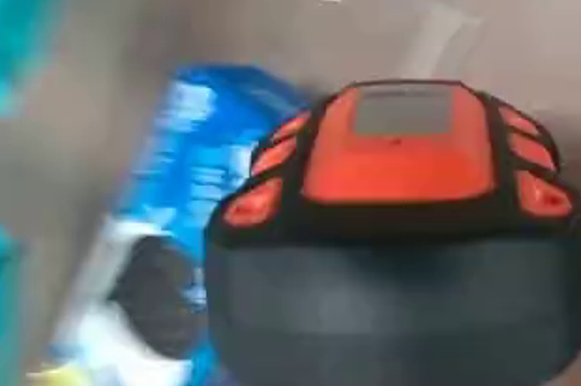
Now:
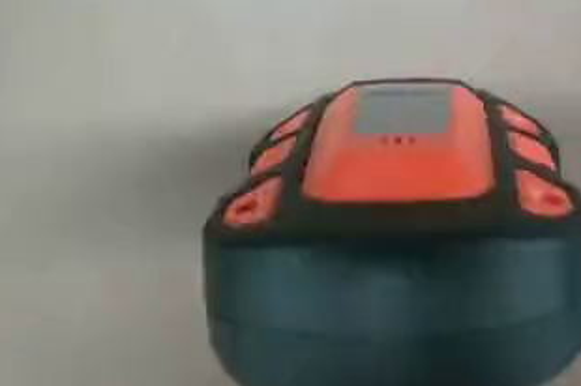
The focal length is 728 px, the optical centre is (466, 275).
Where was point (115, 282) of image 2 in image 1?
out of view
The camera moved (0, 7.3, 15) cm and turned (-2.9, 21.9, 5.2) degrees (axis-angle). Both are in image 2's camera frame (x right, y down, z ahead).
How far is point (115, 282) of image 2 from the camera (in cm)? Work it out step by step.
In image 1: out of view, so can't triangulate
Depth ≈ 20.4 cm
